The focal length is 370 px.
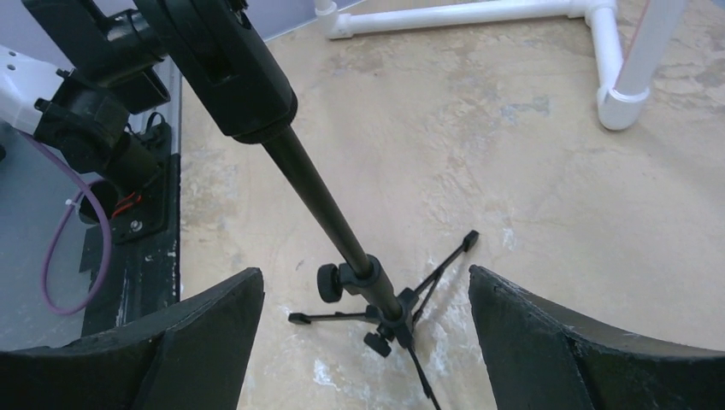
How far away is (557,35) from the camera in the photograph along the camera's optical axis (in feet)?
1.55

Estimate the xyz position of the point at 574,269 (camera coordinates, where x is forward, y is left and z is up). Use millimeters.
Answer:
(322, -179, -52)

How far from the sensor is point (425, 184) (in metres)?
0.40

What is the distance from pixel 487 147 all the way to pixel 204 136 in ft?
1.29

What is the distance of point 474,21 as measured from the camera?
50.9 centimetres

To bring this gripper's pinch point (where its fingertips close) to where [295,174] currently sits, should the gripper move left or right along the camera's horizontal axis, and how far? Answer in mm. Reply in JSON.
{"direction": "left", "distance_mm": 23}

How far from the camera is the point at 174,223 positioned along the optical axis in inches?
17.98

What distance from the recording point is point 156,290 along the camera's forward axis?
411 millimetres

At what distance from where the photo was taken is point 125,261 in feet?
1.44

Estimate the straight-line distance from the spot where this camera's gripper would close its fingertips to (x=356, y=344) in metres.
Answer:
0.21

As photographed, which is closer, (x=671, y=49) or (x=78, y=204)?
(x=671, y=49)

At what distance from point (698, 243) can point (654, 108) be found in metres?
0.16

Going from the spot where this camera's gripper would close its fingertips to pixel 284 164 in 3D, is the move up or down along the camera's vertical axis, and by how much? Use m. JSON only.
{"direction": "up", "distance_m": 0.041}

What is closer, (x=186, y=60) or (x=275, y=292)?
(x=186, y=60)

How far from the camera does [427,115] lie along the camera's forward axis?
45.4 centimetres

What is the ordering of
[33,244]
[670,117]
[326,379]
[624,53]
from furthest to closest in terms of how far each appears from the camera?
[33,244], [624,53], [670,117], [326,379]

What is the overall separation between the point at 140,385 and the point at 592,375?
0.08 m

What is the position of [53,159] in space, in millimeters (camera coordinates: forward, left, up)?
(416, 359, 58)

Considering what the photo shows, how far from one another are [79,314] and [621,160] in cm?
60.4

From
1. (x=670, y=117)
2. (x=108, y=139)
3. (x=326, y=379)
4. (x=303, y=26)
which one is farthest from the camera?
(x=303, y=26)

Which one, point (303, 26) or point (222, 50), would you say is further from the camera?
point (303, 26)

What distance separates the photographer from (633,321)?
0.955 ft

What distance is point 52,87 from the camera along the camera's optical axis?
0.38 meters

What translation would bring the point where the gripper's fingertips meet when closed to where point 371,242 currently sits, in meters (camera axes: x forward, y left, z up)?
(0.235, -0.004, -0.007)

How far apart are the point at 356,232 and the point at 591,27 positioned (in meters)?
0.38

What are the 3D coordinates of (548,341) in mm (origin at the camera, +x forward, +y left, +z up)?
(83, -40, -29)

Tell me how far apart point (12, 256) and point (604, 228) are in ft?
2.32
